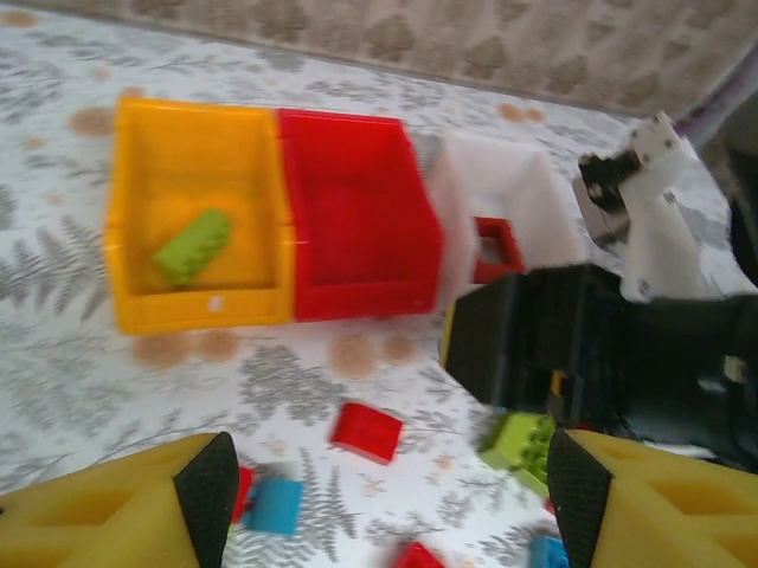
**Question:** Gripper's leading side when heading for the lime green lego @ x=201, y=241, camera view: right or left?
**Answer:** Left

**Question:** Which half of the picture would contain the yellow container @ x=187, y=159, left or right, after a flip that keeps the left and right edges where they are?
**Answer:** Left

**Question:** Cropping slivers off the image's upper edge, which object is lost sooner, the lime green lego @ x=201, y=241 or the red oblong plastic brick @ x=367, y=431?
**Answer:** The lime green lego

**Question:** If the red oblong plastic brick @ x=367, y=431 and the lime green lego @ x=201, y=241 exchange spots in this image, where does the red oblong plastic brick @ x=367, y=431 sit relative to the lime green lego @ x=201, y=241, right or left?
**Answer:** Left

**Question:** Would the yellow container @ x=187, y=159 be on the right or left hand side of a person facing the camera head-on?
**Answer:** Right

